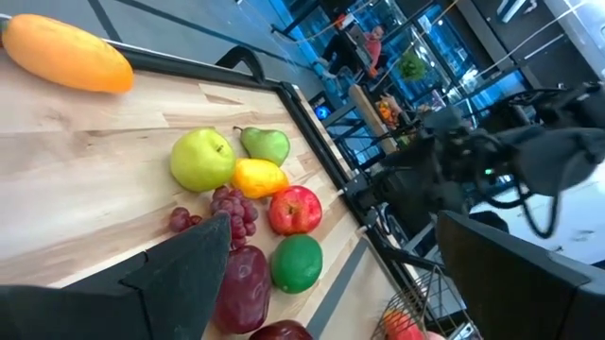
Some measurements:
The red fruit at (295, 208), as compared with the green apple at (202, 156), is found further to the right in the image.
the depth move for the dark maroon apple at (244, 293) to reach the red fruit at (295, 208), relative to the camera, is farther
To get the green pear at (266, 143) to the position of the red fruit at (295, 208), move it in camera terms 5.1 centimeters to the right, 10.3 centimeters down and 5.8 centimeters back.
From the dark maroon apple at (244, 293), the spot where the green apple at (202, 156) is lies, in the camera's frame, 6.0 centimeters to the left, 13.6 centimeters up and 6.1 centimeters forward.
